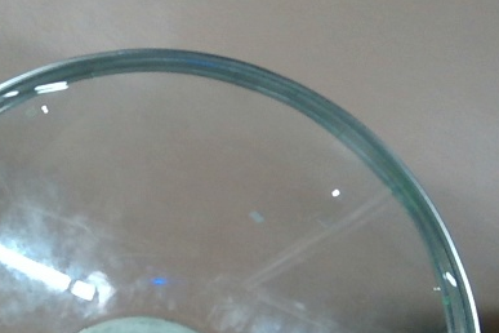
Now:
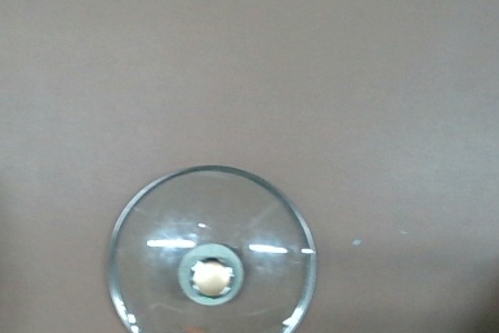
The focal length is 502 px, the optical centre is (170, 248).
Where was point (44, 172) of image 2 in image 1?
out of view
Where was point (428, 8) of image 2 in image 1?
out of view
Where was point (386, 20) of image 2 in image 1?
out of view
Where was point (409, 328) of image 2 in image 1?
out of view
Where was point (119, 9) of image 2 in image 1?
out of view
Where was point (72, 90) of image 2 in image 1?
out of view
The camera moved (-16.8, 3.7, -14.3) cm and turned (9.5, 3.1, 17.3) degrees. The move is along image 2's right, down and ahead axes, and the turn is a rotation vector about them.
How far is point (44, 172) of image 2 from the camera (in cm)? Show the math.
Same point in image 1: out of view, so can't triangulate
Estimated depth ≈ 59.0 cm
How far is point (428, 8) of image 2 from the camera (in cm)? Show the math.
Same point in image 1: out of view, so can't triangulate
Estimated depth ≈ 55.0 cm
